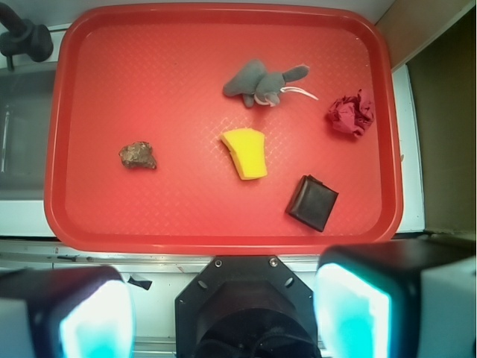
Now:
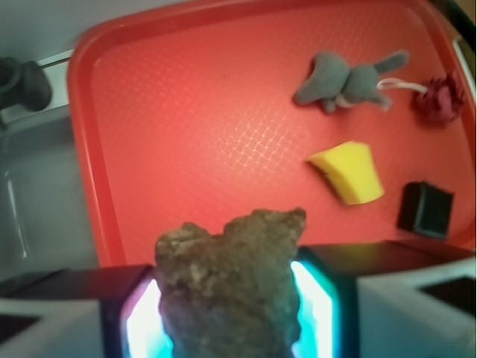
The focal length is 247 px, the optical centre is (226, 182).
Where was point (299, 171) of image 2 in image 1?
[212, 146]
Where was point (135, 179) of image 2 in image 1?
[89, 123]
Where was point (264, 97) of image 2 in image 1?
[201, 85]
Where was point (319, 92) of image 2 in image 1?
[237, 87]
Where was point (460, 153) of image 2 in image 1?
[364, 166]
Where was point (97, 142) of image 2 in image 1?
[70, 91]
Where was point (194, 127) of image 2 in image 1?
[143, 95]
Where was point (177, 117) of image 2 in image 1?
[132, 85]
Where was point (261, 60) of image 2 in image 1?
[206, 57]
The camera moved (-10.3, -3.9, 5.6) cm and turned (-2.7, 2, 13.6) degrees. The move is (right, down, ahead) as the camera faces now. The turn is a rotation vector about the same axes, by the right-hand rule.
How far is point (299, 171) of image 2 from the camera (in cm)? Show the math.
Match in image 1: (212, 146)
Lens distortion: small
Corrected for the turn = (212, 146) rotated by (2.7, -2, -13.6) degrees = (194, 139)
Disparity in x = 194 - 299 = -105 px
Pixels from centre = 194 - 226 = -32 px
Depth = (focal length * move right - pixels from centre * move ahead) / disparity = (247 * (-10.3) - (-32) * 5.6) / (-105) = (-2544.1 - (-179.2)) / (-105) = -2364.9 / (-105) = 22.5 cm
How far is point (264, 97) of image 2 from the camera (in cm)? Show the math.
Match in image 1: (201, 85)
Lens distortion: small
Corrected for the turn = (201, 85) rotated by (2.7, -2, -13.6) degrees = (168, 81)
Disparity in x = 168 - 264 = -96 px
Pixels from centre = 168 - 226 = -58 px
Depth = (focal length * move right - pixels from centre * move ahead) / disparity = (247 * (-10.3) - (-58) * 5.6) / (-96) = (-2544.1 - (-324.8)) / (-96) = -2219.3 / (-96) = 23.1 cm
